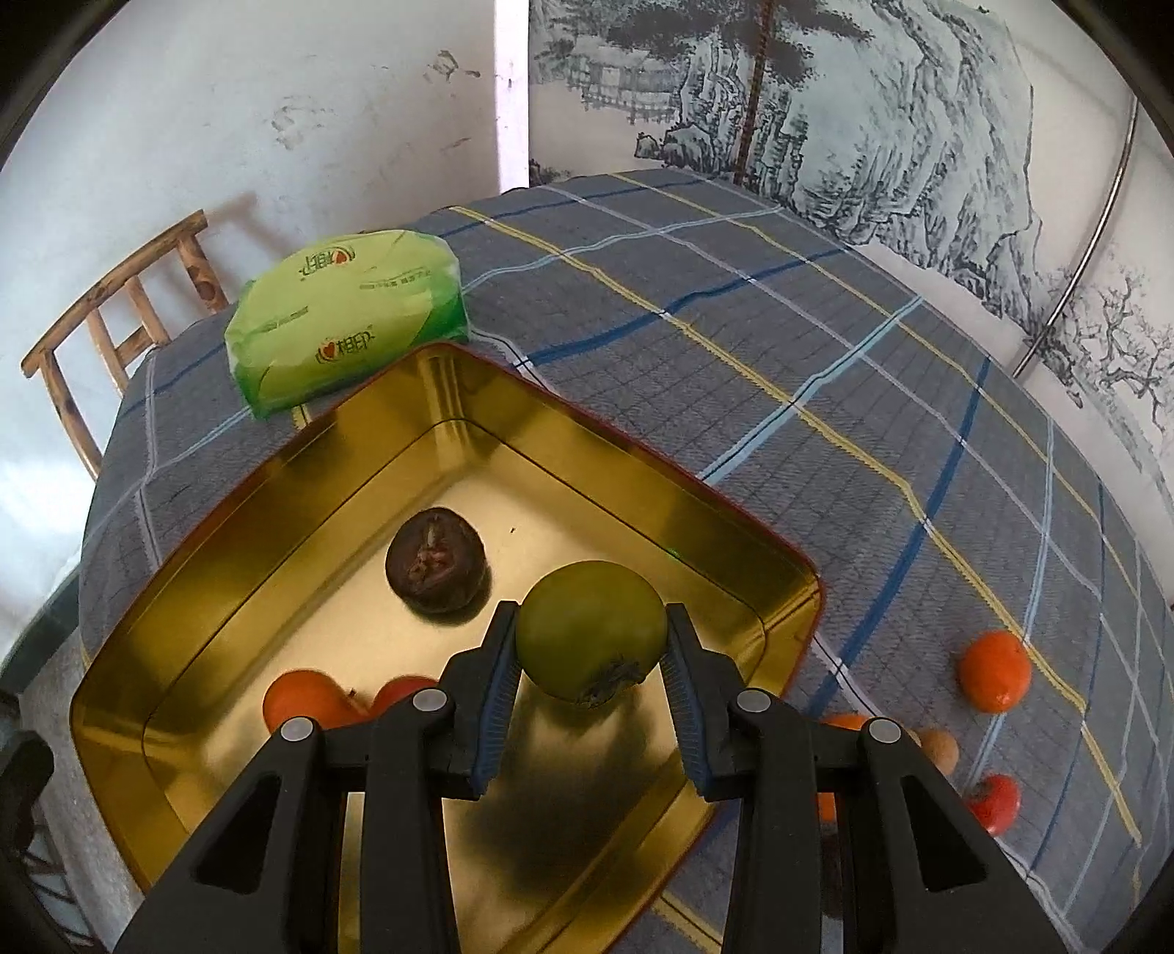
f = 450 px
Query: Give me the depth of the green fruit @ 591,627. (Unit: meters)
Result: 0.099m
Query: Looking at this photo, what's the depth of the worktop @ 807,352, in meters?
Result: 0.267m
Query: In the real world, how wide is the green fruit @ 591,627, in meters?
Result: 0.037m
